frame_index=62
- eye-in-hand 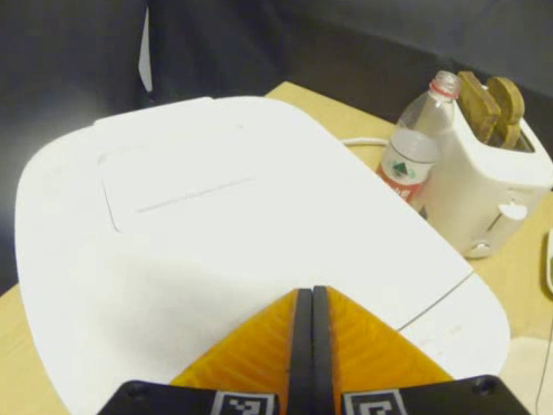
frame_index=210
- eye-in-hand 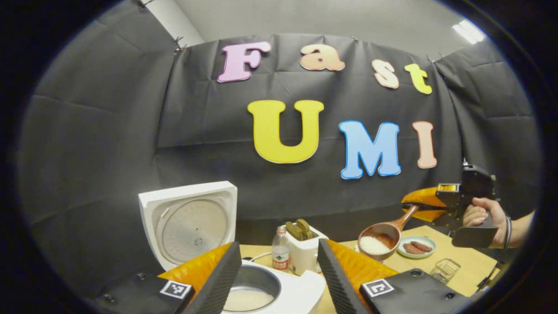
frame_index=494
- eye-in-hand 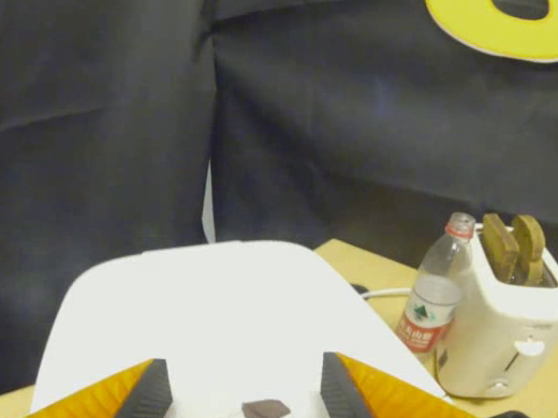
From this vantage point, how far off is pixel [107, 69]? Close to 0.450 meters.
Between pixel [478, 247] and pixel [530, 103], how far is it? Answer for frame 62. Straight line: 0.316 meters.
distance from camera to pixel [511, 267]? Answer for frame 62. Roughly 0.467 meters from the viewpoint.
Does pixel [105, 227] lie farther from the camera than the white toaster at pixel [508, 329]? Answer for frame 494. yes
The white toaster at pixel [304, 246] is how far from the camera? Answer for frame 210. Roughly 0.554 meters from the viewpoint.
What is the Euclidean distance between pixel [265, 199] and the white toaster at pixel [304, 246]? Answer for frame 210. Estimated: 0.344 meters.
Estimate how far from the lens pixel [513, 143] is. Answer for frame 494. Pixel [513, 143] sits about 0.353 meters away.
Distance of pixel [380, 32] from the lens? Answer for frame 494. 0.407 meters from the camera.
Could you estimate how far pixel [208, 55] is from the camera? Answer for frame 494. I'd estimate 0.551 meters.
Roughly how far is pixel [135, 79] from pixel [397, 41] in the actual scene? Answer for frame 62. That's roughly 0.608 meters.
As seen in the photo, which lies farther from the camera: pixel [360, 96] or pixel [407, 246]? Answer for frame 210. Pixel [360, 96] is the farther one.
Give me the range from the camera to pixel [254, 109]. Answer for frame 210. Roughly 0.827 meters.
